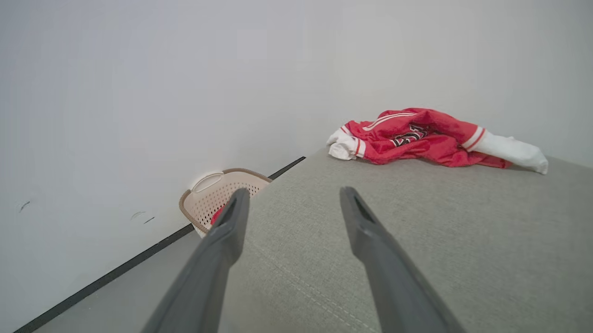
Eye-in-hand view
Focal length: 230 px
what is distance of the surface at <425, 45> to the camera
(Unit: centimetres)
~59.8 centimetres
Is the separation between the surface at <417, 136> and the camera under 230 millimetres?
no
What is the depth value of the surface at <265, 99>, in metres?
~0.812 metres
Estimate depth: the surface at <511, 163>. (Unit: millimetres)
~357 millimetres
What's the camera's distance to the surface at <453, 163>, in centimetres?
~36.0 centimetres
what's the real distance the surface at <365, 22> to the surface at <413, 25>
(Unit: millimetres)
~137 millimetres
